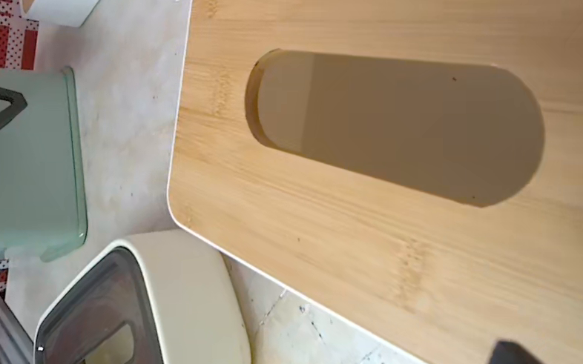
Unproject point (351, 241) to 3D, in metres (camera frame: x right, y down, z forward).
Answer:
(0.019, 0.017, 0.177)

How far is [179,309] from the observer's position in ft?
1.024

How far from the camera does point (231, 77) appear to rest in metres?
0.216

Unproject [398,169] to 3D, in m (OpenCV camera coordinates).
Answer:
(0.034, -0.005, 0.169)

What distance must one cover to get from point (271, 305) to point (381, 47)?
0.210m

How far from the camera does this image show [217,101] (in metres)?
0.222

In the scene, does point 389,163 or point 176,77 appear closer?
point 389,163

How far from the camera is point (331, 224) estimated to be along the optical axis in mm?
181

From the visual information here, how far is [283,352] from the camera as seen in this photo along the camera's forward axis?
331mm

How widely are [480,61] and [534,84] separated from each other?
0.016 metres

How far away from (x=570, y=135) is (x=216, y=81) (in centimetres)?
14.1

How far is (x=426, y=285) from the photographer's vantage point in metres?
0.160

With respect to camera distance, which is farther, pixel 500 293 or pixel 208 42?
pixel 208 42

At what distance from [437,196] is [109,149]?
0.394 metres

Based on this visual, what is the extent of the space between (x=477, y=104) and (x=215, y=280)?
0.233 meters

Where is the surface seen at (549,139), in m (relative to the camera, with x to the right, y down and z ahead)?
(0.064, -0.011, 0.135)

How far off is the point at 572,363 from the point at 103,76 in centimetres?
46.1

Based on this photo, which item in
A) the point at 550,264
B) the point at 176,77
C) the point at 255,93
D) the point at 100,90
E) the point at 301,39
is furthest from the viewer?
the point at 100,90

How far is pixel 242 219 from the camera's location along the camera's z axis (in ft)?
0.699

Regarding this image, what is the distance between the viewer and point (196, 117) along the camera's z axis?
232mm

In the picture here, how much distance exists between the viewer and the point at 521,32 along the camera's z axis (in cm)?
13.7

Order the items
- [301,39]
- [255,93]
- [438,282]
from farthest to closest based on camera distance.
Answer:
[255,93], [301,39], [438,282]

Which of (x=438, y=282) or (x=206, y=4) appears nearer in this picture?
(x=438, y=282)
